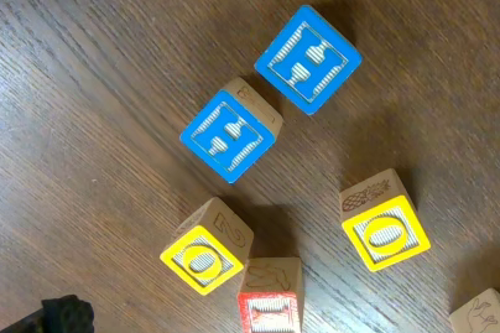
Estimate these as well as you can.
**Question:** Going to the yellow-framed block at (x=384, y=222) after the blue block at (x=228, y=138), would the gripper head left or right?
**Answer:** right

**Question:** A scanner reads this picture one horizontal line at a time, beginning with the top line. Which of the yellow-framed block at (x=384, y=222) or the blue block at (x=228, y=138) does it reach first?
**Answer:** the blue block

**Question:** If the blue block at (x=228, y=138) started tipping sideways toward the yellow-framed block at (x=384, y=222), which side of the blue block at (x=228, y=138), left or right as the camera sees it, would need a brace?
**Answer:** right

